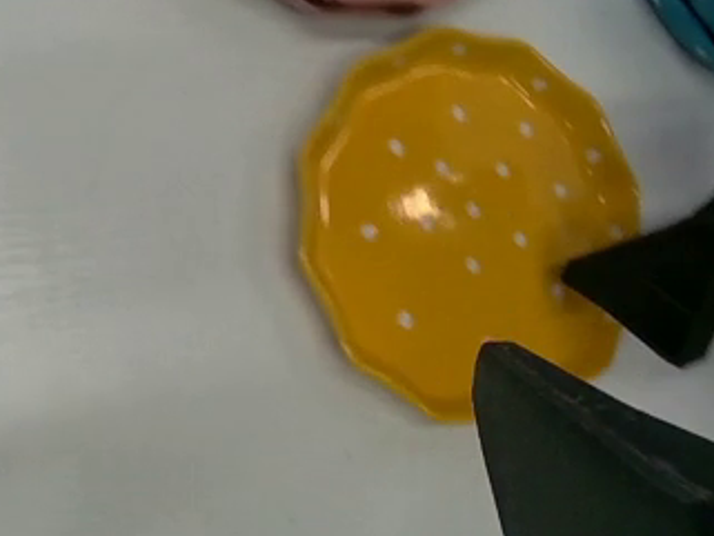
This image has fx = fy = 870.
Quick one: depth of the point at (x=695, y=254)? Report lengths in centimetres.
Around 39.2 centimetres.

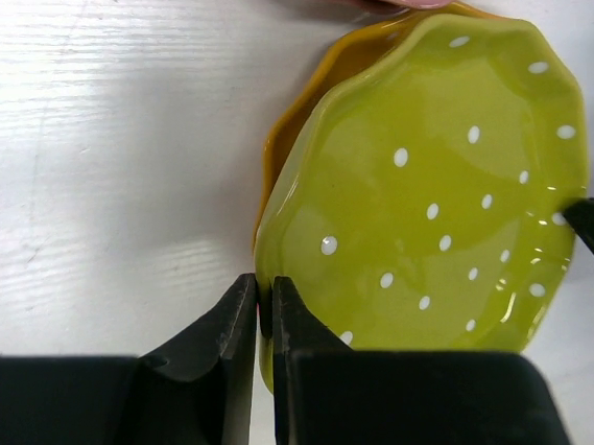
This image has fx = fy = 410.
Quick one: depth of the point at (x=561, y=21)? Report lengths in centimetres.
Around 23.4 centimetres.

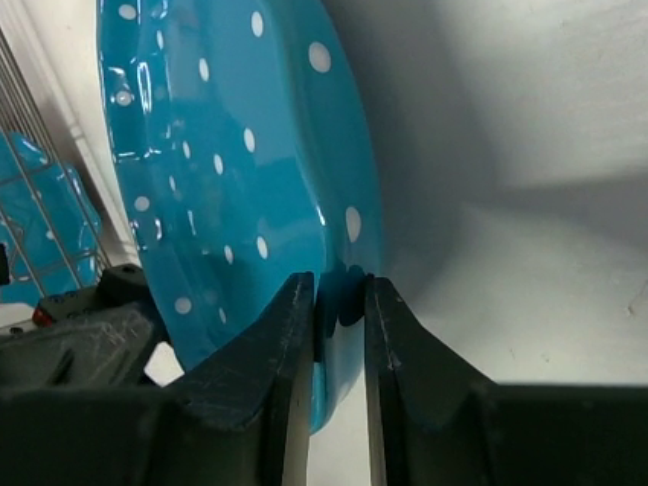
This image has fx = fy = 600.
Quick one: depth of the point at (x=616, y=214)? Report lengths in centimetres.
Around 12.8 centimetres.

